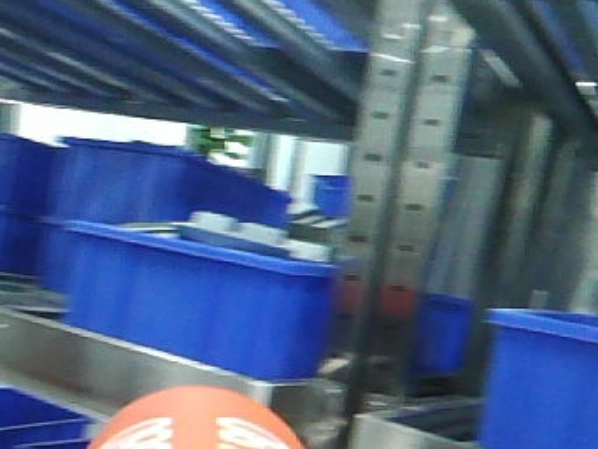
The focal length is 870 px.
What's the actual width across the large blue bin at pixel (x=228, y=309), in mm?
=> Side to side, the width of the large blue bin at pixel (x=228, y=309) is about 154 mm.
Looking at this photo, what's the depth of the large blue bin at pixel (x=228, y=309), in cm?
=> From where the picture was taken, the large blue bin at pixel (x=228, y=309) is about 112.5 cm away.
